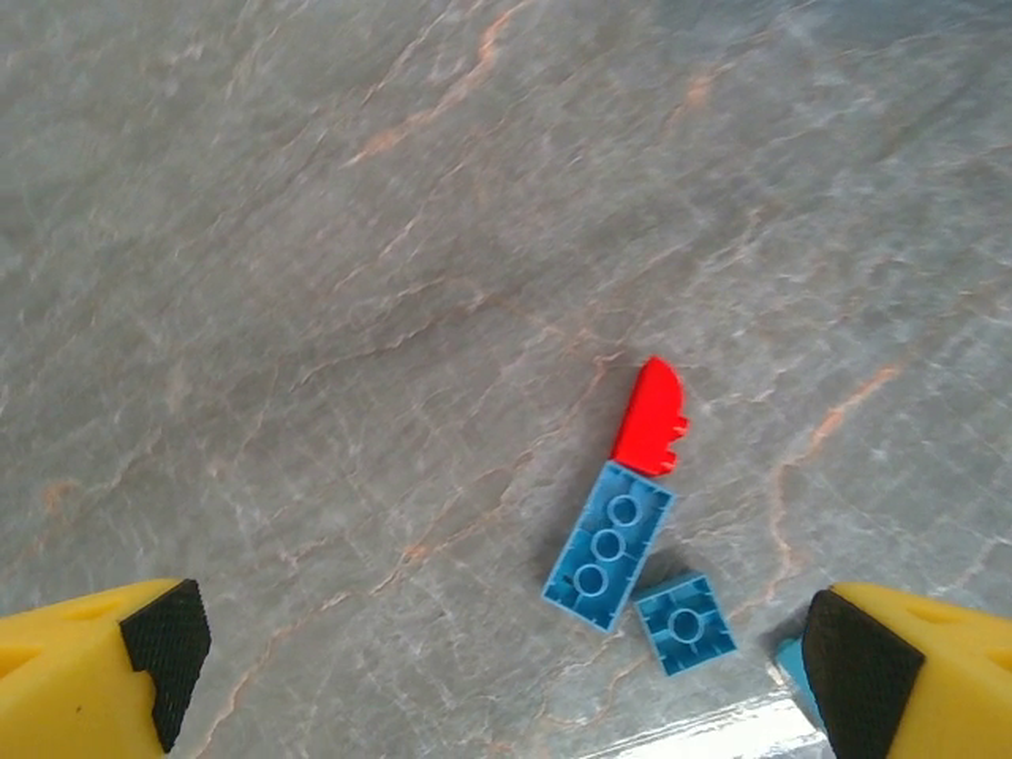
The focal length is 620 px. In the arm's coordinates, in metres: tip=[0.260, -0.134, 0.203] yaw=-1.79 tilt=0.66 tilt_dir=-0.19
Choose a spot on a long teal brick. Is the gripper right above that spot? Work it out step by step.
Long teal brick: pixel (609, 546)
Going straight down, the gripper lands at: (522, 546)
Offset right in the image ≈ 0.038 m
Offset up in the image ≈ 0.001 m
Image right, in the arm's axes = (cos(yaw), sin(yaw)) = (cos(-1.79), sin(-1.79)) = (-0.217, -0.976)
Image up, in the arm's axes = (-sin(yaw), cos(yaw)) = (0.976, -0.217)
Move = offset right · image right + offset up · image up = 0.038 · (-0.217, -0.976) + 0.001 · (0.976, -0.217) = (-0.007, -0.037) m
Goal = tip + move = (0.260, -0.134) + (-0.007, -0.037) = (0.253, -0.171) m
Length of the move = √((-0.007)² + (-0.037)²) = 0.038 m
Lined up (within 0.02 m)? 0.038 ≥ 0.02, so no
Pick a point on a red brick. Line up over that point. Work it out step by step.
Red brick: pixel (652, 418)
Going straight down, the gripper lands at: (522, 546)
Offset right in the image ≈ 0.056 m
Offset up in the image ≈ 0.053 m
Image right, in the arm's axes = (cos(yaw), sin(yaw)) = (cos(-1.79), sin(-1.79)) = (-0.217, -0.976)
Image up, in the arm's axes = (-sin(yaw), cos(yaw)) = (0.976, -0.217)
Move = offset right · image right + offset up · image up = 0.056 · (-0.217, -0.976) + 0.053 · (0.976, -0.217) = (0.040, -0.066) m
Goal = tip + move = (0.260, -0.134) + (0.040, -0.066) = (0.300, -0.200) m
Length of the move = √(0.040² + (-0.066)²) = 0.077 m
Lined up before the move (within 0.02 m)? 0.077 ≥ 0.02, so no
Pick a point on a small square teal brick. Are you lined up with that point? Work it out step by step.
Small square teal brick: pixel (685, 622)
Going straight down, the gripper lands at: (522, 546)
Offset right in the image ≈ 0.067 m
Offset up in the image ≈ -0.030 m
Image right, in the arm's axes = (cos(yaw), sin(yaw)) = (cos(-1.79), sin(-1.79)) = (-0.217, -0.976)
Image up, in the arm's axes = (-sin(yaw), cos(yaw)) = (0.976, -0.217)
Move = offset right · image right + offset up · image up = 0.067 · (-0.217, -0.976) + (-0.030) · (0.976, -0.217) = (-0.044, -0.059) m
Goal = tip + move = (0.260, -0.134) + (-0.044, -0.059) = (0.216, -0.193) m
Length of the move = √((-0.044)² + (-0.059)²) = 0.074 m
Lined up (within 0.02 m)? 0.074 ≥ 0.02, so no
